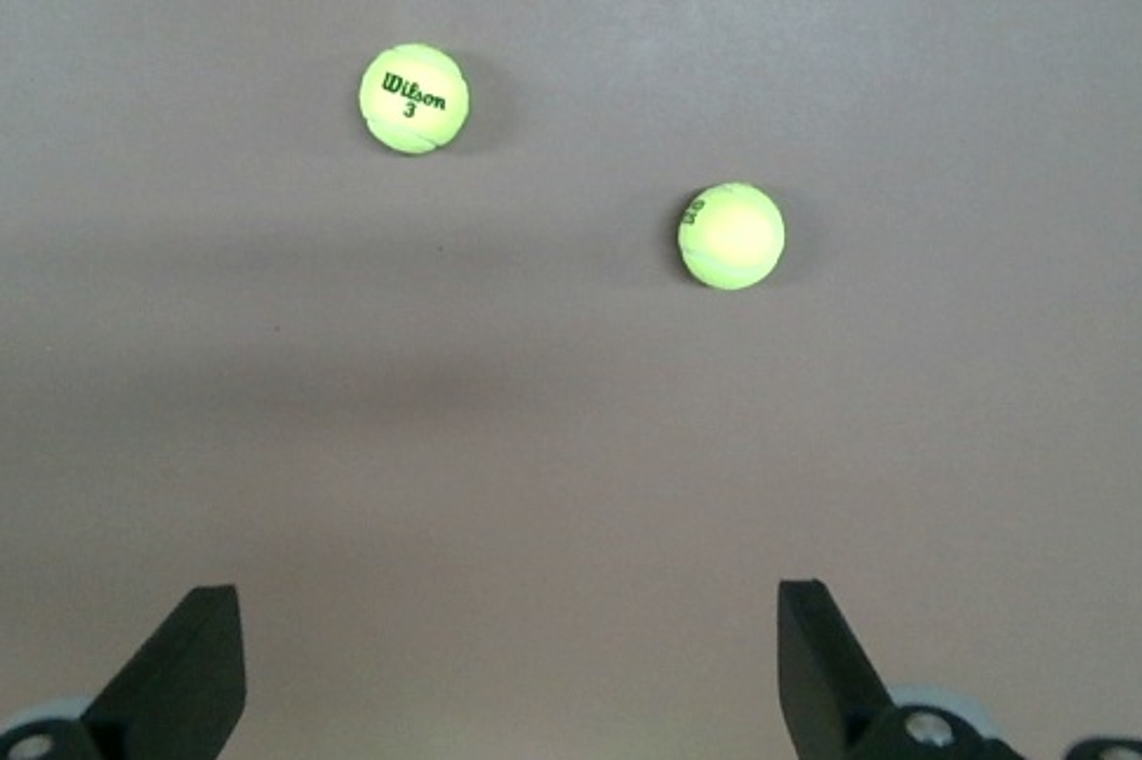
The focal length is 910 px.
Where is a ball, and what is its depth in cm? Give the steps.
Location: (415, 97)
Edge pixels: (394, 47), (435, 150)
Apparent size = sqrt((435 - 394)^2 + (150 - 47)^2) = 111 px
Physical size: about 6.8 cm
Distance = focal length * physical size / apparent size = 910 * 6.8 / 111 = 55.7 cm
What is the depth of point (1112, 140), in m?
0.621
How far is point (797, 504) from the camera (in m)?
0.668
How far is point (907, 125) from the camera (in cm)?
62.0
